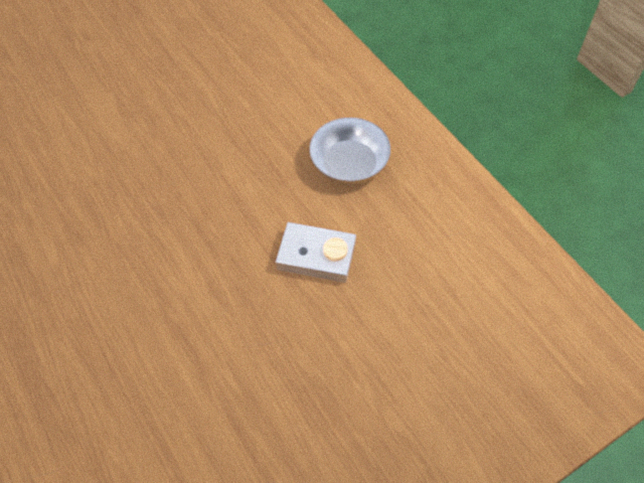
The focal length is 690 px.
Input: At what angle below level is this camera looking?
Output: 58°
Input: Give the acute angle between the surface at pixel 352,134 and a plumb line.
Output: 39°
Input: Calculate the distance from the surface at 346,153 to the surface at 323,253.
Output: 17.4 cm
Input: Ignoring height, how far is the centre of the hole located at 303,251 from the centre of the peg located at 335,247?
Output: 4.0 cm
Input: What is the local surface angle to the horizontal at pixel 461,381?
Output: 0°
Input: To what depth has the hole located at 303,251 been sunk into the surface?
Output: 1.2 cm
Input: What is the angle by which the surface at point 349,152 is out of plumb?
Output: 90°
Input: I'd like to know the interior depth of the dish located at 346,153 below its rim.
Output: 2.8 cm
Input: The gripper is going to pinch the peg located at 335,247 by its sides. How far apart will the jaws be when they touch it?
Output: 3.0 cm
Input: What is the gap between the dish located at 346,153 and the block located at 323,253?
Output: 7.3 cm
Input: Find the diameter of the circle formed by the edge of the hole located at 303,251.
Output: 1.2 cm
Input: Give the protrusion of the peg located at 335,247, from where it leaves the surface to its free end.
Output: 0.8 cm
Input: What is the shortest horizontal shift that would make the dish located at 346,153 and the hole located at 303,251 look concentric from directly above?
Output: 16.6 cm
